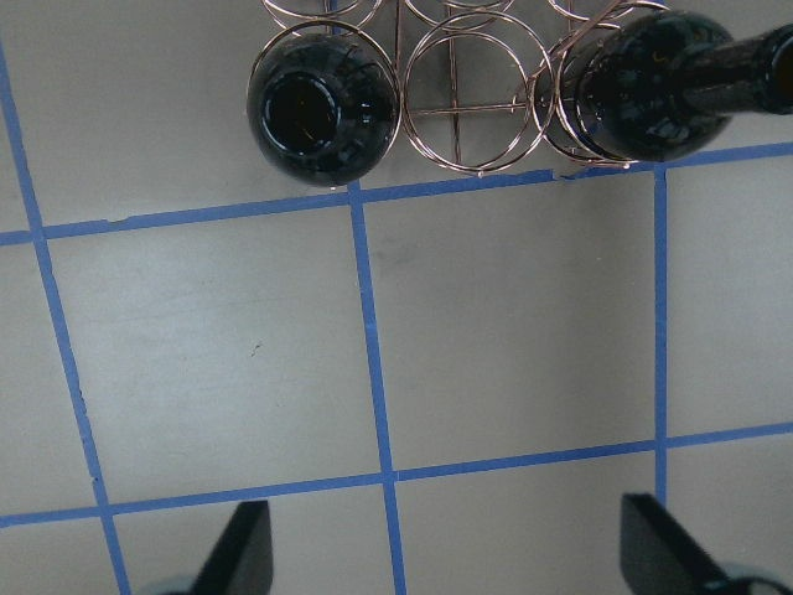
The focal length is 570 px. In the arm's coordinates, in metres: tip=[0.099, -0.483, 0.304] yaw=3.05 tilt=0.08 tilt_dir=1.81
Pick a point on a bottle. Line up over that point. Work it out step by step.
Bottle: pixel (324, 99)
Where the gripper would land: (405, 307)
Offset right in the picture ≈ -0.033 m
Offset up in the picture ≈ 0.117 m
Picture right, in the arm's axes = (cos(yaw), sin(yaw)) = (cos(3.05), sin(3.05)) = (-0.996, 0.091)
Picture up, in the arm's axes = (-sin(yaw), cos(yaw)) = (-0.091, -0.996)
Move = offset right × picture right + offset up × picture up = -0.033 × (-0.996, 0.091) + 0.117 × (-0.091, -0.996) = (0.022, -0.120) m
Goal = tip + move = (0.099, -0.483) + (0.022, -0.120) = (0.121, -0.603) m
Distance to move = √(0.022² + (-0.120)²) = 0.122 m
Lined up before moving (within 0.02 m)? 0.122 ≥ 0.02, so no
